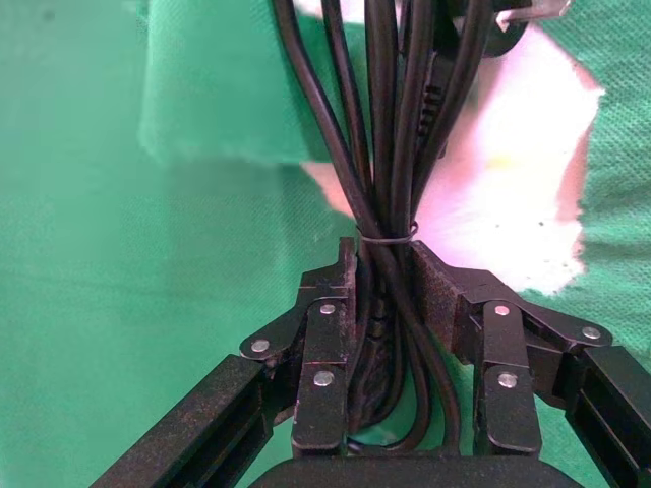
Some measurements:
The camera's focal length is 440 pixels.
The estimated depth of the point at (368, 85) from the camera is 0.137 m.
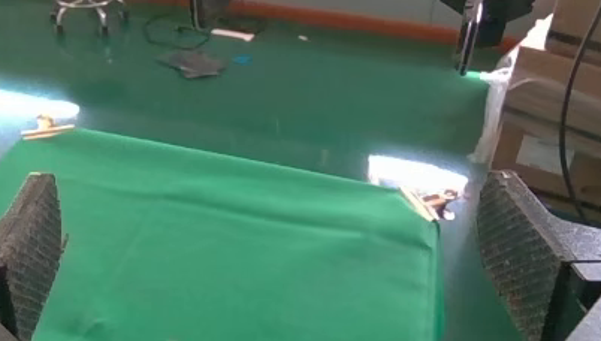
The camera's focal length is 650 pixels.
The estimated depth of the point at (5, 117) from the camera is 2.409 m.
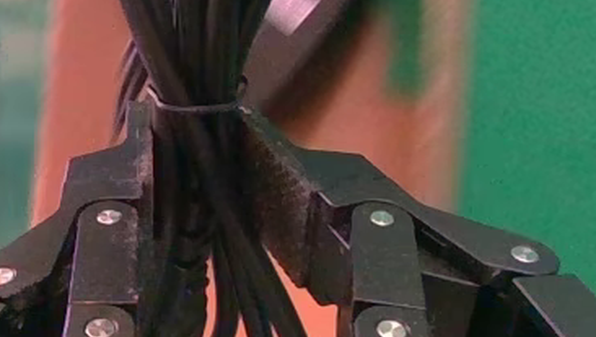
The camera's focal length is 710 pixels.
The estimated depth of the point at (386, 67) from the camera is 0.295 m.
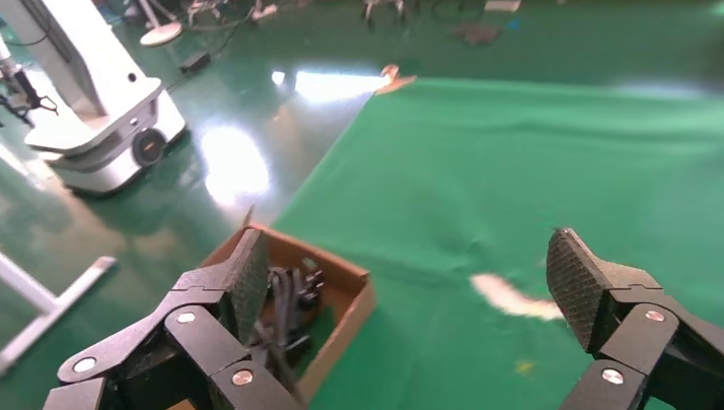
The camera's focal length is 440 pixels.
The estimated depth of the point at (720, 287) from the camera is 0.395 m.
